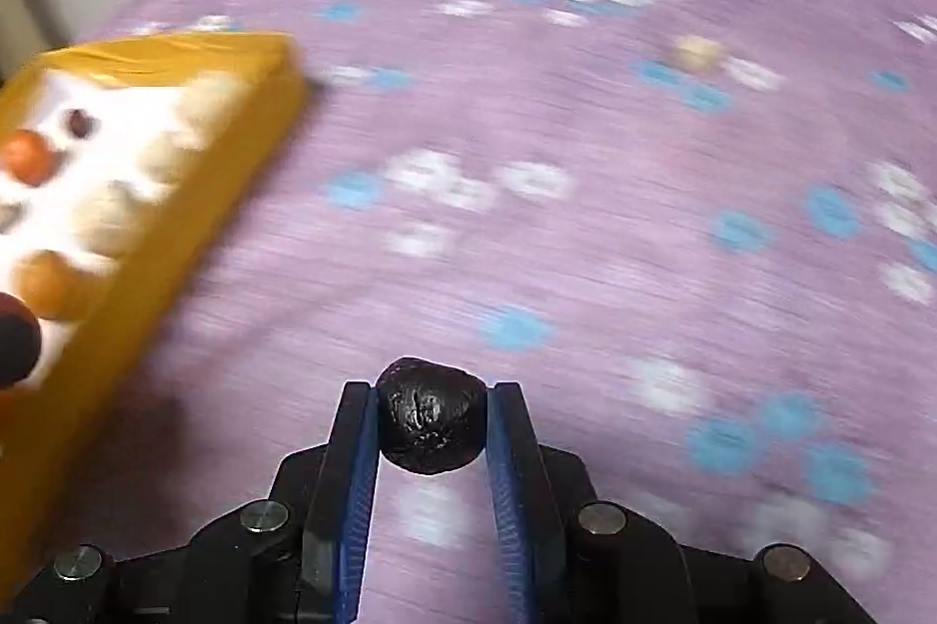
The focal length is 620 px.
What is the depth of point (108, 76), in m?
0.36
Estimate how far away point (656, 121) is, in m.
0.26
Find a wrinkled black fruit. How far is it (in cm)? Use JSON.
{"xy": [432, 406], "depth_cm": 11.7}
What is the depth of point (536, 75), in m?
0.30
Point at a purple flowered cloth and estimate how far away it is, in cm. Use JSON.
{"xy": [870, 290], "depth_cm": 18.4}
